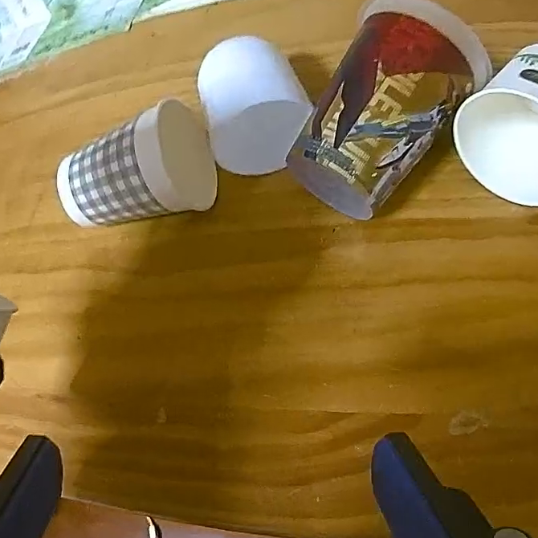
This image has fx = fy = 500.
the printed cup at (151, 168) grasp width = 0.058 meters.
